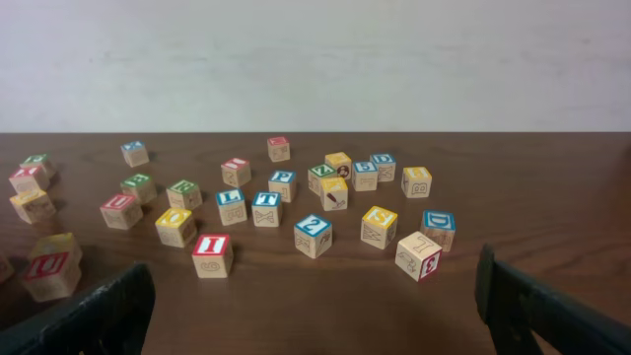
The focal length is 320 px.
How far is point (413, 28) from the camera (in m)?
0.528
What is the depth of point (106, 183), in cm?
47.4
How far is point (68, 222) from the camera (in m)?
0.397
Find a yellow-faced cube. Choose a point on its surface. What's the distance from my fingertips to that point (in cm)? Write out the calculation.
Where the fingertips would meet: at (311, 293), depth ≈ 9.5 cm
Yellow-faced cube: at (378, 232), depth ≈ 34.0 cm
Forward = object depth − fingertip depth = 34.0 − 9.5 = 24.5 cm
Right of the fingertips ≈ 7.0 cm
Down from the fingertips ≈ 2.5 cm
Straight-line distance = √(forward² + right² + down²) = √(24.5² + 7.0² + 2.5²) = 25.6 cm
